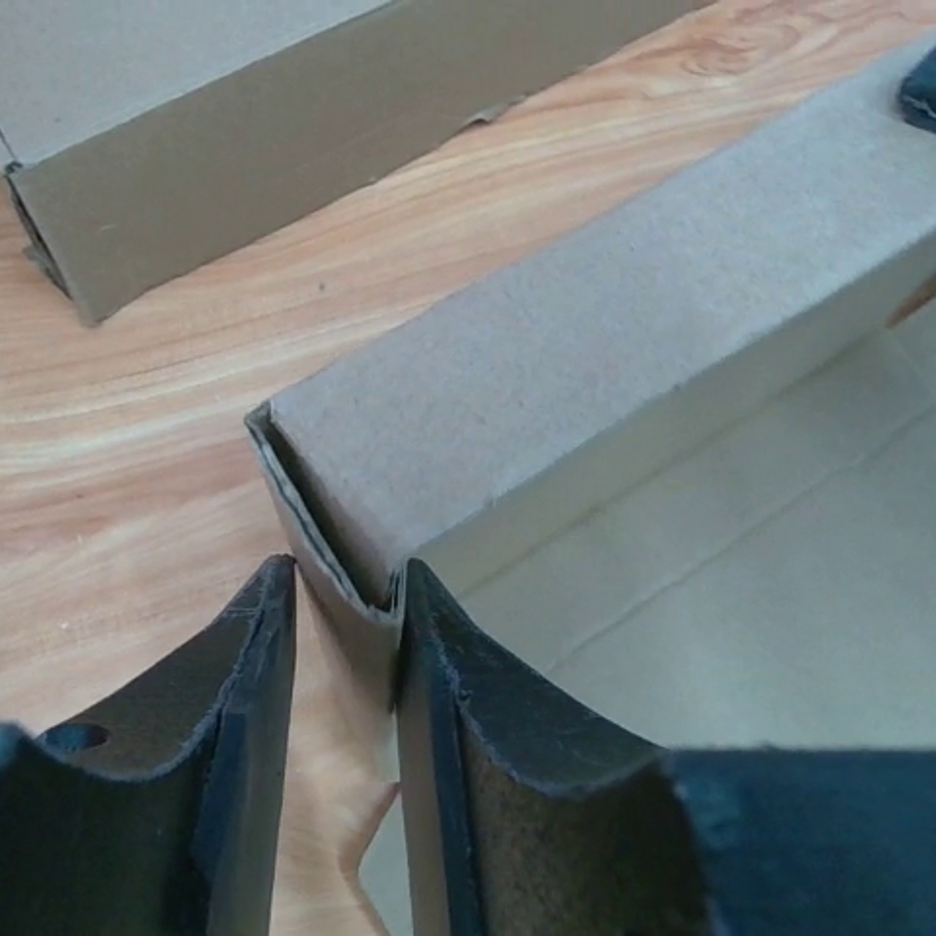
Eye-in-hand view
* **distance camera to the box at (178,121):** 205 mm.
